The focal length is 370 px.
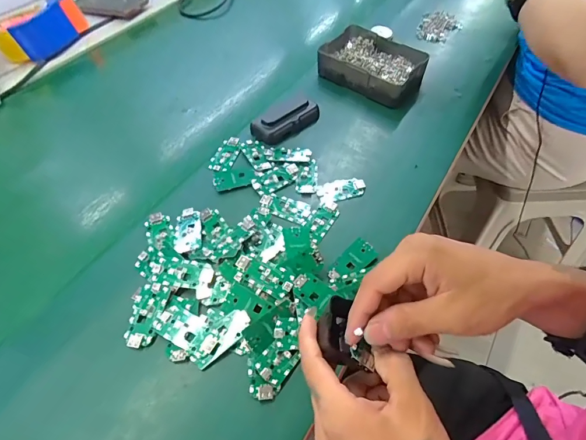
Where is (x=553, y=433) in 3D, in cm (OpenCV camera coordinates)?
(29.1, 23.9, 38.3)

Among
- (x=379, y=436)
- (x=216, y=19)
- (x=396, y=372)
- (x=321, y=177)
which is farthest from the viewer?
(x=216, y=19)

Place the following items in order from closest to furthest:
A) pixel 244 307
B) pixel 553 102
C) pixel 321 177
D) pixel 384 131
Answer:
pixel 244 307
pixel 321 177
pixel 384 131
pixel 553 102

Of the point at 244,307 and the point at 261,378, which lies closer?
the point at 261,378

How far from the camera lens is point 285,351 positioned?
1.188ft

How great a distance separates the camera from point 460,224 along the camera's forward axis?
1290 mm

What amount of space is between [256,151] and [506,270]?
0.376 m

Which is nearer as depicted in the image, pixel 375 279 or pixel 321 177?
pixel 375 279

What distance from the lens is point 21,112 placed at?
70.2 cm

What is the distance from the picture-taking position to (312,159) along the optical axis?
518 mm

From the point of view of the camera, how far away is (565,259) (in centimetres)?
93.7

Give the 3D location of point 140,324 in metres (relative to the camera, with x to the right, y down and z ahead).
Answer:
(-0.152, 0.106, 0.389)

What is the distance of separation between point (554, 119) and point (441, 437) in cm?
67.8

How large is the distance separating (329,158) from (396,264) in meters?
0.312

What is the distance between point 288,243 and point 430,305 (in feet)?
0.729

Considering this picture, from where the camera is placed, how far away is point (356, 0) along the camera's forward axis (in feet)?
4.574

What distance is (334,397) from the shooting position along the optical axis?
0.736ft

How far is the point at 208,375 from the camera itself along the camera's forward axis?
0.361 metres

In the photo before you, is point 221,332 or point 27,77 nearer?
point 221,332

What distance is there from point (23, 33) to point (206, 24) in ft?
1.124

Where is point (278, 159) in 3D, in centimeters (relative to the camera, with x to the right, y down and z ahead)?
(-1.9, -8.4, 51.6)

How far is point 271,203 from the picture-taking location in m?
0.477

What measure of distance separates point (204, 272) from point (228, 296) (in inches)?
1.52
